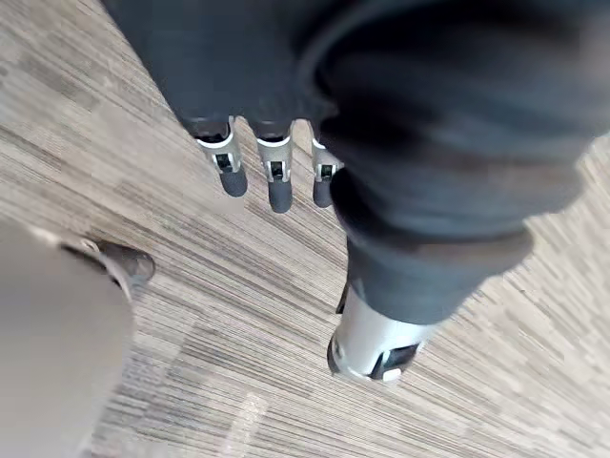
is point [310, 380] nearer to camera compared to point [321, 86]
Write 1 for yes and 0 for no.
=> 0
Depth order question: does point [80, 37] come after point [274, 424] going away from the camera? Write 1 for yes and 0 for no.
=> 0
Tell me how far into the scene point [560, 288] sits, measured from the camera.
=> 110.5 centimetres.
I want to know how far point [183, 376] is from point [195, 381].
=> 2.3 centimetres.
